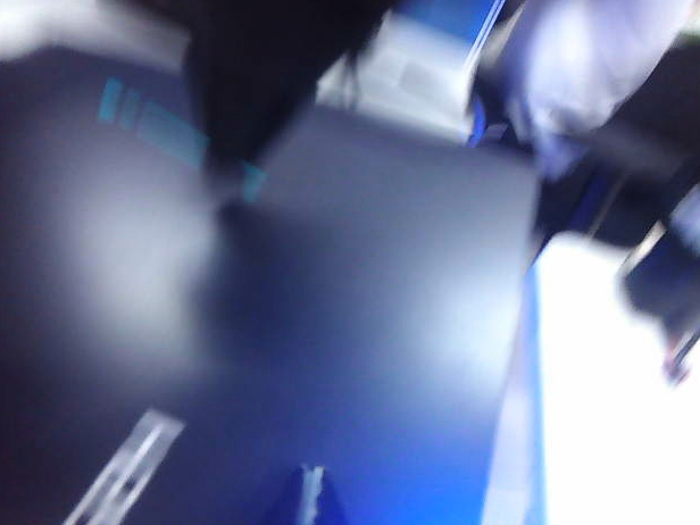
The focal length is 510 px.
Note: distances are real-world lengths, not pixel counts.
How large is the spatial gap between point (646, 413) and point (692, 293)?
0.080 meters

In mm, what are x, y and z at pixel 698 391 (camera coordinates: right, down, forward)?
(221, 82, 323)

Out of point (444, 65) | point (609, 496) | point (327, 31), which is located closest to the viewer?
point (327, 31)

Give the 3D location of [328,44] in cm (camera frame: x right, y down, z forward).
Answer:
(-0.5, -5.4, 12.8)

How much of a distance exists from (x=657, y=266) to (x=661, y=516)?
0.151 m

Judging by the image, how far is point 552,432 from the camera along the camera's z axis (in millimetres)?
283

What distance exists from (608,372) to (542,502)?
0.325ft

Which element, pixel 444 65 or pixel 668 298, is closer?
pixel 668 298

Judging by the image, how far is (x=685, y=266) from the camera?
311 millimetres

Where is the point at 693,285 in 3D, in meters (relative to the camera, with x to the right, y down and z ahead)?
(0.210, 0.014, 0.311)

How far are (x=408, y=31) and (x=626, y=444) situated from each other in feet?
1.468

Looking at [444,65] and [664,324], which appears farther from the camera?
[444,65]

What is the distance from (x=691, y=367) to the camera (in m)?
0.335

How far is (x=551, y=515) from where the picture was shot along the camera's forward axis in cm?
25.2

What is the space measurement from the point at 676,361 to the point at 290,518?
337mm

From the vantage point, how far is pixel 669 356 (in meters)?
0.336

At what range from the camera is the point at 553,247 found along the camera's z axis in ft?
1.283

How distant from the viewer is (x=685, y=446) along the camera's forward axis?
0.961 feet

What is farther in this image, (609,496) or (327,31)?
(609,496)

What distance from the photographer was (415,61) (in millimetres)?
524

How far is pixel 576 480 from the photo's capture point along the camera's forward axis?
26.5 cm

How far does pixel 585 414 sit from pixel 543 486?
5.3 centimetres

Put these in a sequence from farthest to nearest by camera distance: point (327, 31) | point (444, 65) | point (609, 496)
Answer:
point (444, 65) → point (609, 496) → point (327, 31)
